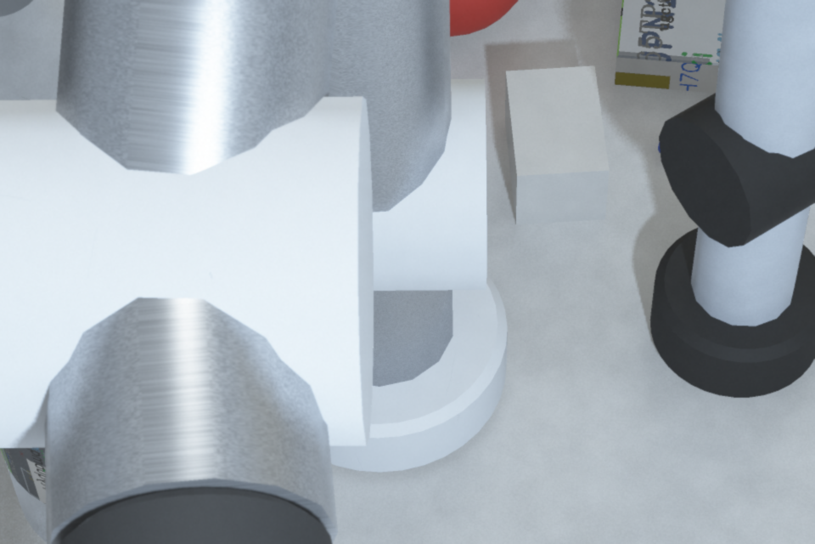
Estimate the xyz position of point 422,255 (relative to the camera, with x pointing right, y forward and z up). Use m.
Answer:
(0.005, 0.805, 0.006)

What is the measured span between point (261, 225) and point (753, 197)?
379 mm

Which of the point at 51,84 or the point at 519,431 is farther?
the point at 519,431

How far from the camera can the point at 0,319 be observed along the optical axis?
47.0 centimetres

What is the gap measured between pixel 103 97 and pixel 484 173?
33.0 cm

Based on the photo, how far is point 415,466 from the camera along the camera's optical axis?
2.968 ft

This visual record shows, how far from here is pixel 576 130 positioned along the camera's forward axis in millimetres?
967

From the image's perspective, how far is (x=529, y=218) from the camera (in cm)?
97.9

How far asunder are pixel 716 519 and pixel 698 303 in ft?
0.30

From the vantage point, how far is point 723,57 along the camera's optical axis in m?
0.80

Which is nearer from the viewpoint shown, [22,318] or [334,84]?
[22,318]

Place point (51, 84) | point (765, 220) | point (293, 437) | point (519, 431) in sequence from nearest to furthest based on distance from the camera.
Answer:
point (293, 437)
point (51, 84)
point (765, 220)
point (519, 431)

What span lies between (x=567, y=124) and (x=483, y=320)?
111 mm

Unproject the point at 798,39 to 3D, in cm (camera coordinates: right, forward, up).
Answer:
(13.7, 76.4, 8.1)

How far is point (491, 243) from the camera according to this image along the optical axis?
3.203 ft

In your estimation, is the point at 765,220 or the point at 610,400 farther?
the point at 610,400

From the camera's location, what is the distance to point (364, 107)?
50.5 cm

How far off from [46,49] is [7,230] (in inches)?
8.61

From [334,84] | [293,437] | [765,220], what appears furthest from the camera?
[765,220]

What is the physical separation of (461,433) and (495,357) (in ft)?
0.11

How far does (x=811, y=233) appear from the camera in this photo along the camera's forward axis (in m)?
0.97

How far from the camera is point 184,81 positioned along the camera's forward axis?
1.546 feet

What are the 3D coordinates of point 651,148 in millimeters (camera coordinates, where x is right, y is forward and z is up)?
(112, 1005, 57)
